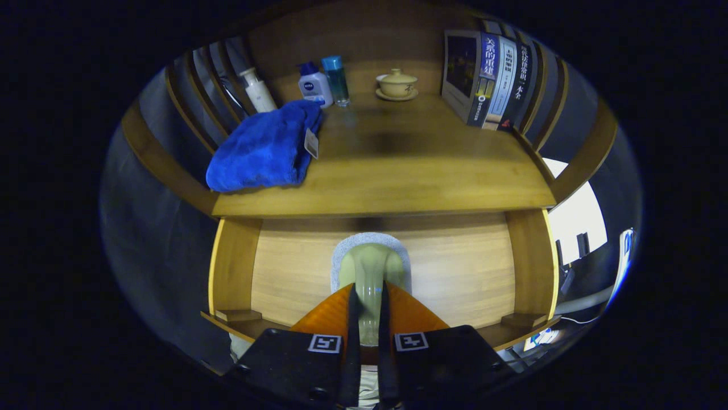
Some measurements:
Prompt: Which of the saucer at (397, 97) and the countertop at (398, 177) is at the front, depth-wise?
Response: The countertop, I think.

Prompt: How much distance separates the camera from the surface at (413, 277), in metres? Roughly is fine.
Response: I'd say 0.28 metres.

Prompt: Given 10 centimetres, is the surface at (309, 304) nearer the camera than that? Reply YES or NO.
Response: NO.

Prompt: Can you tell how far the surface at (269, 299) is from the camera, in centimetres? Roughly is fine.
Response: 28 centimetres.

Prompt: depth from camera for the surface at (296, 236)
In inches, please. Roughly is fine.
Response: Its depth is about 14 inches.

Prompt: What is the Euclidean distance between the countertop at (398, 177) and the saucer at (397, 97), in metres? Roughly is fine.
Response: The distance is about 0.26 metres.

